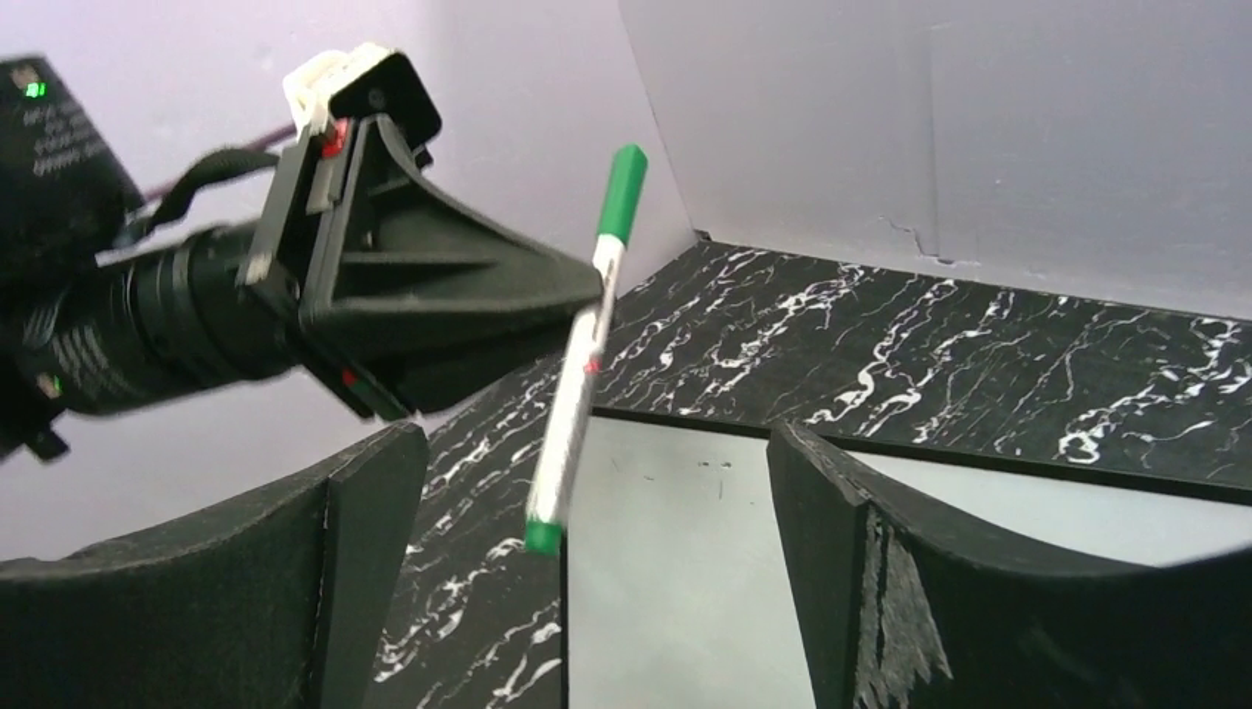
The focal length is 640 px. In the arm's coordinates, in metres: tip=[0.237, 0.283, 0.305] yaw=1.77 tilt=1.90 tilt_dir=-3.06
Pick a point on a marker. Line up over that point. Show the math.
Marker: at (583, 355)
Going straight down, the gripper lands: below the image
Gap right in the image ≈ -0.003 m
Gap up in the image ≈ 0.036 m
Image right, in the arm's axes = (cos(yaw), sin(yaw)) = (cos(1.77), sin(1.77)) = (-0.198, 0.980)
Image up, in the arm's axes = (-sin(yaw), cos(yaw)) = (-0.980, -0.198)
Move = gap right × image right + gap up × image up = -0.003 × (-0.198, 0.980) + 0.036 × (-0.980, -0.198) = (-0.035, -0.010) m
Target = tip + move = (0.237, 0.283) + (-0.035, -0.010) = (0.202, 0.273) m
Length of the move = √((-0.035)² + (-0.010)²) = 0.036 m
Lined up already (within 0.02 m)? 0.036 ≥ 0.02, so no
